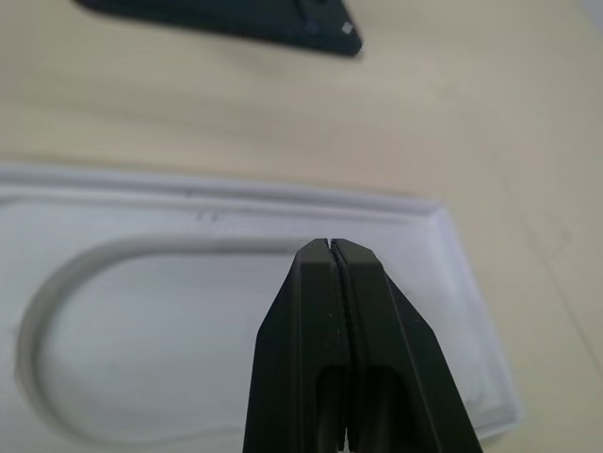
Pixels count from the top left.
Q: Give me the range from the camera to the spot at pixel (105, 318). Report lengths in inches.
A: 4.1 in
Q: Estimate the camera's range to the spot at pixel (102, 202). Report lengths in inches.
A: 4.6 in
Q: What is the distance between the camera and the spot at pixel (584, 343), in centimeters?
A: 17.5 cm
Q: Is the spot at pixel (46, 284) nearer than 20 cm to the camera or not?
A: Yes
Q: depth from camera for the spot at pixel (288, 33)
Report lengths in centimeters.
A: 20.3 cm
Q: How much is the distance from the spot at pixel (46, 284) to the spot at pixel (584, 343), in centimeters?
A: 22.2 cm
